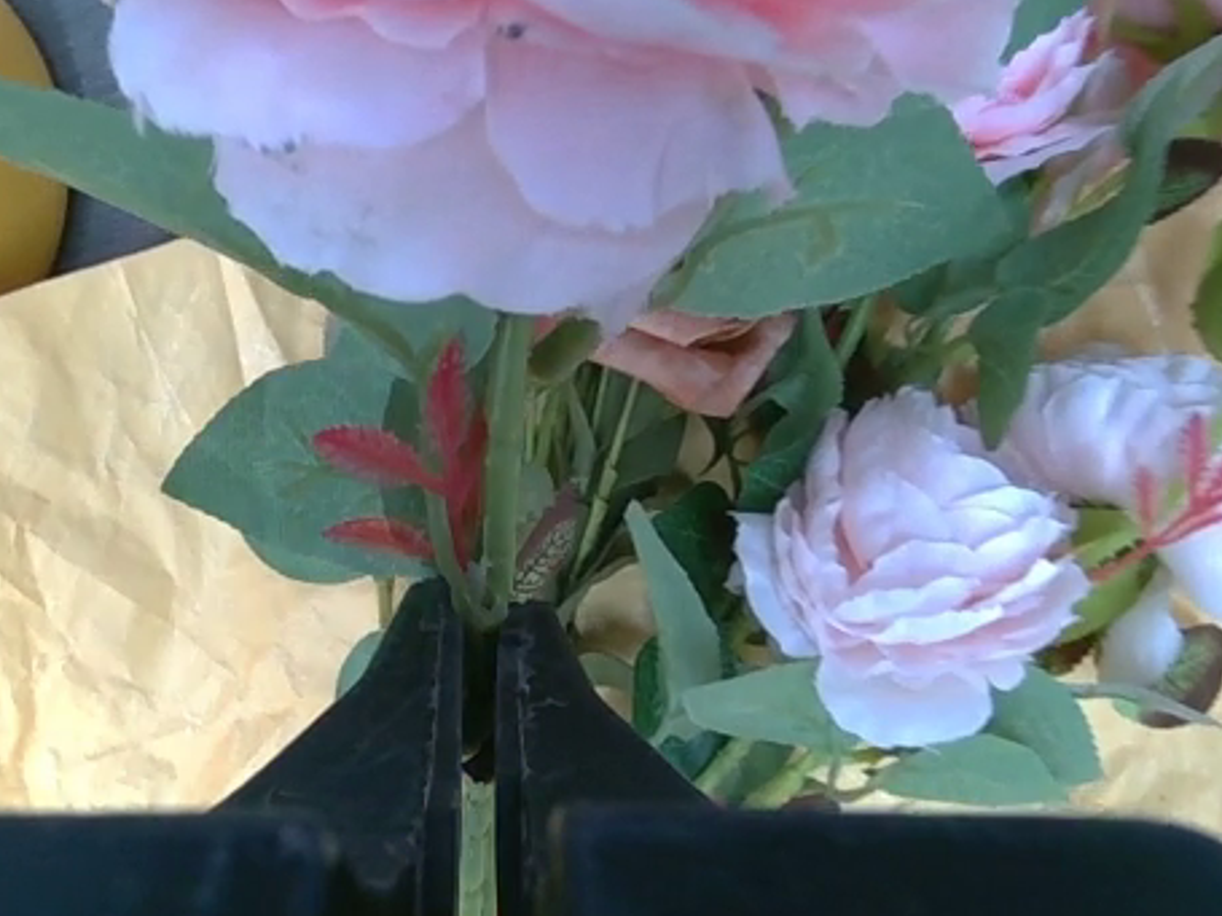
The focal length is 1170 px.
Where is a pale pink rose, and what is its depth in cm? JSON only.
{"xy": [465, 33], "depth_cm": 7.9}
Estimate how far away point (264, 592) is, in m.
0.312
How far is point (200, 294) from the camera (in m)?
0.295
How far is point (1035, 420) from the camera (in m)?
0.232
